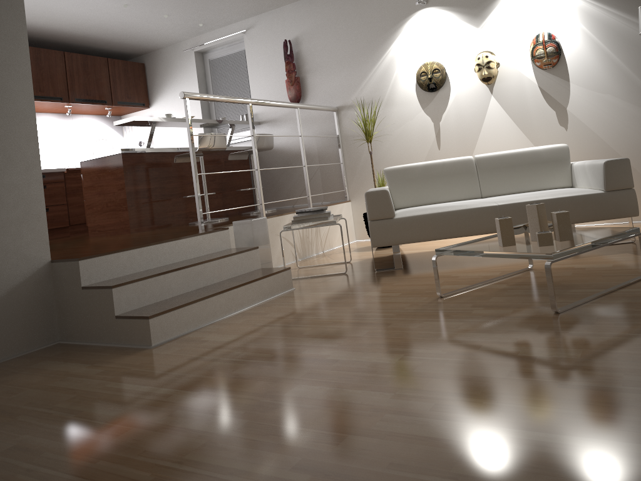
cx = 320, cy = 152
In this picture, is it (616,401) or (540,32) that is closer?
(616,401)

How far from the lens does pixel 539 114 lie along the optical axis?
499 cm

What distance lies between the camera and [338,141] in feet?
19.9

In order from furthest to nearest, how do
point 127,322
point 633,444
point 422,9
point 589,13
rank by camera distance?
point 422,9, point 589,13, point 127,322, point 633,444

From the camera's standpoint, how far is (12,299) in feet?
9.34

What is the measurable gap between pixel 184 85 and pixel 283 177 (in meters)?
2.00

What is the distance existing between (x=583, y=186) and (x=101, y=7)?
4.88 metres

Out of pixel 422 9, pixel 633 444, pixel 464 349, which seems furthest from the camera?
pixel 422 9

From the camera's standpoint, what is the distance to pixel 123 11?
5.93m

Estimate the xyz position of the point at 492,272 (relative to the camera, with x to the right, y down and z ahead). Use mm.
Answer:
(1053, 731, 3358)

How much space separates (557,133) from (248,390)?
13.0ft

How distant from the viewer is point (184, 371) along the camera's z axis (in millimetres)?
2198

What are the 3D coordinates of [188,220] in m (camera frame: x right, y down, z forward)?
(-1.37, 0.71, 5.69)

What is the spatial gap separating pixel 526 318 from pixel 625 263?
118cm

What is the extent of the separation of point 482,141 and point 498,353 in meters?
3.55

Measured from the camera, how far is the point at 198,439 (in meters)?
1.56

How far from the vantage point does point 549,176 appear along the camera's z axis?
4.25 m

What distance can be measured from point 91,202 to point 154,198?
0.61 metres

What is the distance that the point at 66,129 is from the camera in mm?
7219

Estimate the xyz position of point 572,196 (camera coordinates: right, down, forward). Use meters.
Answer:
(1.68, 0.29, 3.65)

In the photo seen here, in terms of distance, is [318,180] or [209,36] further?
[209,36]

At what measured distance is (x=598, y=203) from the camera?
3.62 m
